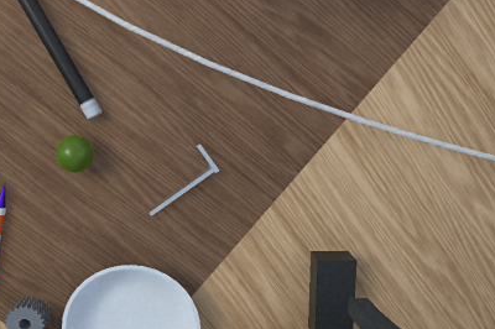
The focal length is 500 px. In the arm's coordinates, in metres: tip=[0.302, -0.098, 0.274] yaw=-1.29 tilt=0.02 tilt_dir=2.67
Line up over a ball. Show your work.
Ball: at (74, 153)
Spot straight below the gripper: (170, 152)
Error right in the picture ~ -0.066 m
Error up in the picture ~ 0.000 m
Picture right, in the arm's axes = (cos(yaw), sin(yaw)) = (cos(-1.29), sin(-1.29)) = (0.277, -0.961)
Picture up, in the arm's axes = (-sin(yaw), cos(yaw)) = (0.961, 0.277)
Move = error right * picture right + error up * picture up = -0.066 * (0.277, -0.961) + 0.000 * (0.961, 0.277) = (-0.018, 0.063) m
Goal = tip + move = (0.302, -0.098) + (-0.018, 0.063) = (0.284, -0.035) m
Length of the move = sqrt((-0.018)**2 + 0.063**2) = 0.066 m
Lined up before the move (within 0.02 m)? 0.066 >= 0.02, so no
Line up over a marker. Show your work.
Marker: at (51, 41)
Spot straight below the gripper: (170, 152)
Error right in the picture ~ -0.086 m
Error up in the picture ~ 0.079 m
Picture right, in the arm's axes = (cos(yaw), sin(yaw)) = (cos(-1.29), sin(-1.29)) = (0.277, -0.961)
Picture up, in the arm's axes = (-sin(yaw), cos(yaw)) = (0.961, 0.277)
Move = error right * picture right + error up * picture up = -0.086 * (0.277, -0.961) + 0.079 * (0.961, 0.277) = (0.052, 0.105) m
Goal = tip + move = (0.302, -0.098) + (0.052, 0.105) = (0.354, 0.007) m
Length of the move = sqrt(0.052**2 + 0.105**2) = 0.117 m
Lined up before the move (within 0.02 m)? 0.117 >= 0.02, so no
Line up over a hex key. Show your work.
Hex key: at (191, 183)
Spot straight below the gripper: (170, 152)
Error right in the picture ~ 0.017 m
Error up in the picture ~ -0.024 m
Picture right, in the arm's axes = (cos(yaw), sin(yaw)) = (cos(-1.29), sin(-1.29)) = (0.277, -0.961)
Picture up, in the arm's axes = (-sin(yaw), cos(yaw)) = (0.961, 0.277)
Move = error right * picture right + error up * picture up = 0.017 * (0.277, -0.961) + (-0.024) * (0.961, 0.277) = (-0.018, -0.023) m
Goal = tip + move = (0.302, -0.098) + (-0.018, -0.023) = (0.284, -0.121) m
Length of the move = sqrt((-0.018)**2 + (-0.023)**2) = 0.029 m
Lined up before the move (within 0.02 m)? 0.029 >= 0.02, so no
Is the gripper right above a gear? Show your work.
Gear: at (27, 319)
Spot straight below the gripper: (170, 152)
Error right in the picture ~ -0.108 m
Error up in the picture ~ -0.131 m
Picture right, in the arm's axes = (cos(yaw), sin(yaw)) = (cos(-1.29), sin(-1.29)) = (0.277, -0.961)
Picture up, in the arm's axes = (-sin(yaw), cos(yaw)) = (0.961, 0.277)
Move = error right * picture right + error up * picture up = -0.108 * (0.277, -0.961) + (-0.131) * (0.961, 0.277) = (-0.156, 0.068) m
Goal = tip + move = (0.302, -0.098) + (-0.156, 0.068) = (0.146, -0.030) m
Length of the move = sqrt((-0.156)**2 + 0.068**2) = 0.170 m
Lined up (within 0.02 m)? 0.170 >= 0.02, so no
